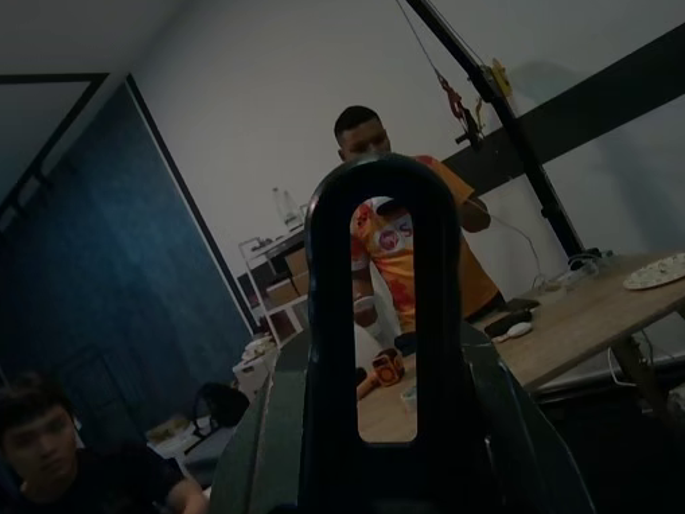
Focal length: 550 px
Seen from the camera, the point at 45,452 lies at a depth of 1031 mm.
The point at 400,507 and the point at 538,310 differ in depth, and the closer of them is the point at 400,507.
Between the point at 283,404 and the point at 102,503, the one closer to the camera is the point at 283,404.
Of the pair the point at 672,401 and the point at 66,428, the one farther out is the point at 672,401.
